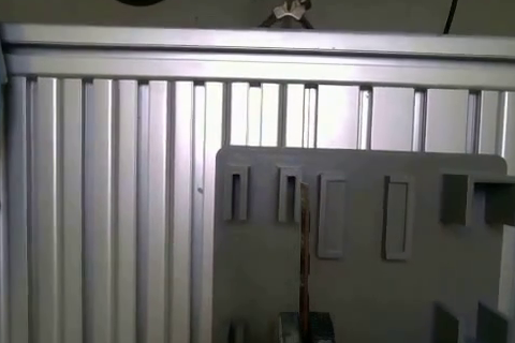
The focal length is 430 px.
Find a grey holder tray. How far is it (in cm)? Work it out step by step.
Position in the image: (407, 229)
Endpoints: (215, 250), (499, 261)
Size in pixels = √((499 - 215)² + (261 - 250)²) = 284 px
Real size ≈ 20.4 cm
Distance = focal length · real size / size in pixels = 430 · 20.4 / 284 = 30.9 cm
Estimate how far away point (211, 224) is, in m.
0.30
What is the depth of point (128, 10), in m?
1.08
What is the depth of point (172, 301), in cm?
30.8
